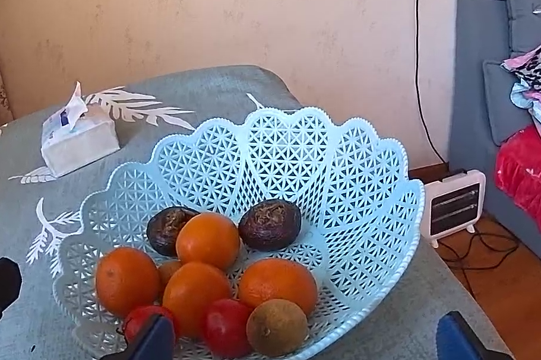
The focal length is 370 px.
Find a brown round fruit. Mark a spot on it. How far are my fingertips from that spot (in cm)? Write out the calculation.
Where the fingertips would meet: pixel (304, 320), depth ≈ 12.9 cm
Brown round fruit: pixel (277, 327), depth ≈ 14.7 cm
Ahead = object depth − fingertip depth = 14.7 − 12.9 = 1.8 cm
Right of the fingertips ≈ -1.1 cm
Down from the fingertips ≈ 0.8 cm
Total distance = √(ahead² + right² + down²) = √(1.8² + (-1.1)² + 0.8²) = 2.3 cm
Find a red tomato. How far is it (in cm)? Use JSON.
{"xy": [224, 318], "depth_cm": 16.1}
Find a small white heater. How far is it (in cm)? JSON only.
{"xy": [452, 201], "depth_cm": 123.9}
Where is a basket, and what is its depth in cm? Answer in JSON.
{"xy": [353, 193], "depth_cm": 23.8}
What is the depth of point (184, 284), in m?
0.18
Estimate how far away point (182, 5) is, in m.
0.97
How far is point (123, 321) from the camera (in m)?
0.17
